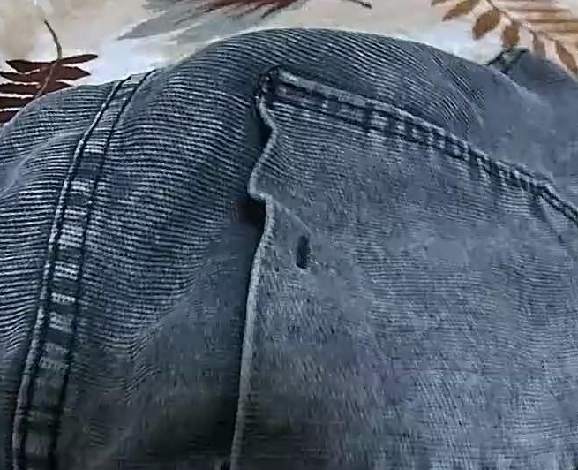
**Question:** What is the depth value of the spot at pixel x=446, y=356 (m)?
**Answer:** Close to 0.111 meters.

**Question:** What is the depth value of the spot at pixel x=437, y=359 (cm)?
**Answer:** 11.0 centimeters.

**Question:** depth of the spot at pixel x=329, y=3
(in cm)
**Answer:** Roughly 29.4 centimeters.

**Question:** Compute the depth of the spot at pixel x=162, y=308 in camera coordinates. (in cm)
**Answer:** Estimated at 11.3 centimeters.

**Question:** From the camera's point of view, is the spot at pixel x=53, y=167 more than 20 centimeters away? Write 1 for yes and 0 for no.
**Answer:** 0

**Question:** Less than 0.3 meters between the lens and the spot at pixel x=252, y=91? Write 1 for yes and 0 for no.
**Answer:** 1

